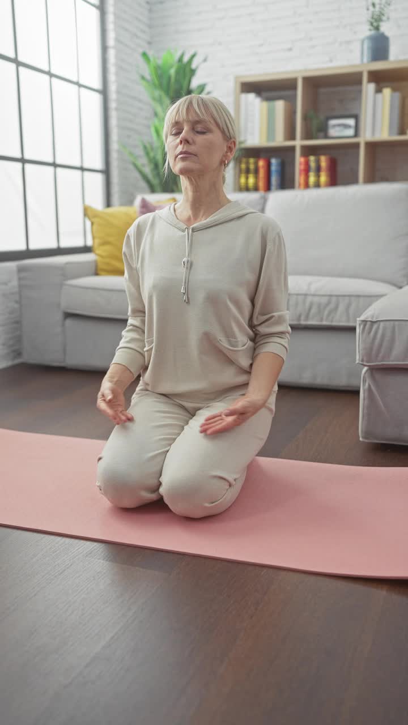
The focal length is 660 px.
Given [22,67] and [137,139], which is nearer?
[22,67]

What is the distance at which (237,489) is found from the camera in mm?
1543

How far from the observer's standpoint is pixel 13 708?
0.90 m

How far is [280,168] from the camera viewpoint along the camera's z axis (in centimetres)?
456

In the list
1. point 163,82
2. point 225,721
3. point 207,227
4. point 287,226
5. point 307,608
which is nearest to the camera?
point 225,721

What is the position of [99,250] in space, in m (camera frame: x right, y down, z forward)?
(-0.55, -0.59, 3.47)

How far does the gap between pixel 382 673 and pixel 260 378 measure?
72 centimetres

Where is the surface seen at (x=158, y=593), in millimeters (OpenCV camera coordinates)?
(-83, 419, 1201)

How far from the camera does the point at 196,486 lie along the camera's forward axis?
1.43 meters

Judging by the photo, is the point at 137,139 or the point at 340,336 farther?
the point at 137,139

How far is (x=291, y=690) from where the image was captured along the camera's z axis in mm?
934

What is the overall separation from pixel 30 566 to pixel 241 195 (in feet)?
8.64

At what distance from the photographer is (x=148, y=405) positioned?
5.40ft

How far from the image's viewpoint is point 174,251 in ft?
5.23

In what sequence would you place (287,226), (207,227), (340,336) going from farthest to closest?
(287,226) > (340,336) > (207,227)

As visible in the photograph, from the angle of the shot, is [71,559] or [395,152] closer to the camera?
[71,559]

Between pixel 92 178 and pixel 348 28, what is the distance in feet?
6.63

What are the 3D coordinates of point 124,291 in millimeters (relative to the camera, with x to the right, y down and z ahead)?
(-365, -323, 3035)

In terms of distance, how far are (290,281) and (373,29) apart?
7.63ft

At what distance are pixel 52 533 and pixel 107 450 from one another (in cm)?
23

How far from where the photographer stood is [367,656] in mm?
1016

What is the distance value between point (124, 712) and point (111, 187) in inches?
167

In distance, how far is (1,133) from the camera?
3.47 m
